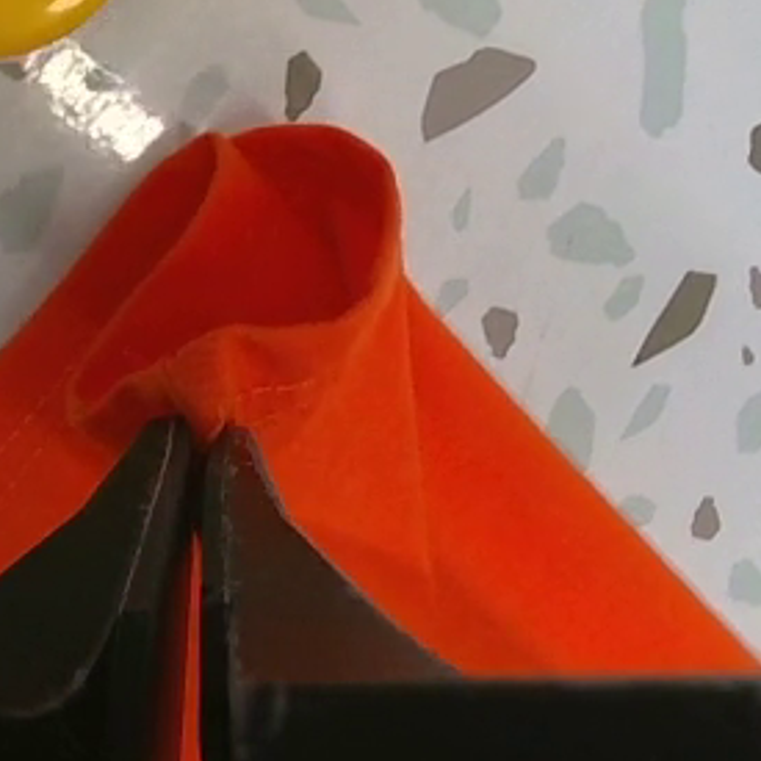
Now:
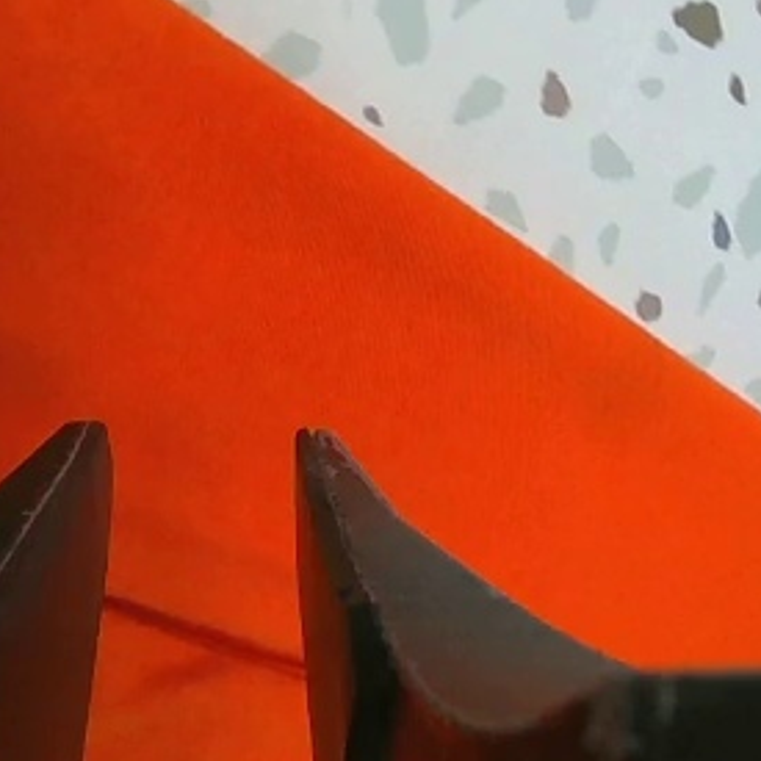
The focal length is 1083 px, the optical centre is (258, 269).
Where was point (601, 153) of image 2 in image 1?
[742, 578]
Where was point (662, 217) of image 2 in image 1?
out of view
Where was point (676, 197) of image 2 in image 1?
out of view
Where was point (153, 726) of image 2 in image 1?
out of view
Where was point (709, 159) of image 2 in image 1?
out of view
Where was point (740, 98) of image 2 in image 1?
out of view
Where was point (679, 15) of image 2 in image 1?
out of view
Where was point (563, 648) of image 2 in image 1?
on the gripper
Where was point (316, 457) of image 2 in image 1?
on the gripper
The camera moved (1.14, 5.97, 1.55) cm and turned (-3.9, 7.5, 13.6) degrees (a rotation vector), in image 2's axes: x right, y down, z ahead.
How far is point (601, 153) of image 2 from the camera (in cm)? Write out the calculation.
In image 1: (742, 578)
Lens distortion: small
Corrected for the turn = (742, 578) rotated by (3.9, -7.5, -13.6) degrees = (622, 389)
Disparity in y = 389 - 153 = 236 px
Pixels from centre = 389 - 269 = 120 px
Depth = (focal length * move down - pixels from centre * move ahead) / disparity = (1083 * 5.97 - 120 * 1.55) / 236 = (6465.51 - 186) / 236 = 6279.51 / 236 = 26.6 cm
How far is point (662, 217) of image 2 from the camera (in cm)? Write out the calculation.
In image 1: out of view, so can't triangulate
Depth ~ 27.8 cm
